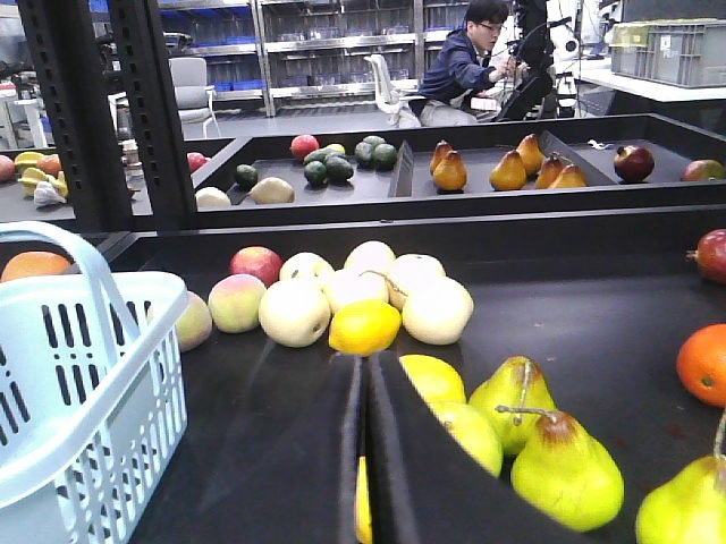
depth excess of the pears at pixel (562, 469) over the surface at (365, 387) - 28.7 centimetres
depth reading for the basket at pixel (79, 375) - 56.4 centimetres
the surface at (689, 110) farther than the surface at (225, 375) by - 126.1 centimetres
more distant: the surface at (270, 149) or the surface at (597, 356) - The surface at (270, 149)
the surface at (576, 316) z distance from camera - 70.6 centimetres
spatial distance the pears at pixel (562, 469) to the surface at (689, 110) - 190.0 centimetres
